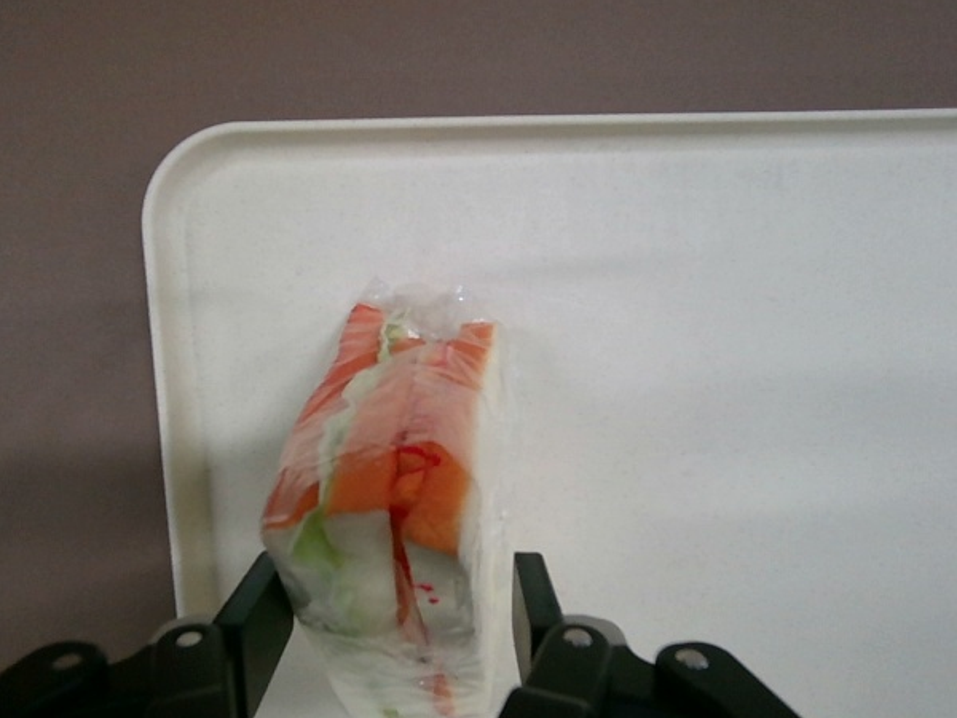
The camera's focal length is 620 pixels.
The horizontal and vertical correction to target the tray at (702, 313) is 11 cm right and 7 cm up.
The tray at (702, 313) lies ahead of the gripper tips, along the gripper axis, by 8 cm.
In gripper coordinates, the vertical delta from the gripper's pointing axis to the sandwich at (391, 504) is 4 cm up.
